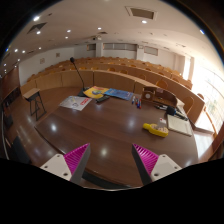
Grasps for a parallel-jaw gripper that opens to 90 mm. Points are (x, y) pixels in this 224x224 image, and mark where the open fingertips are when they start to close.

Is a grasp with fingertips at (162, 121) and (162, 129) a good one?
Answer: Yes

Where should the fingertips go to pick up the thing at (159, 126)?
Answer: [[156, 120], [165, 129]]

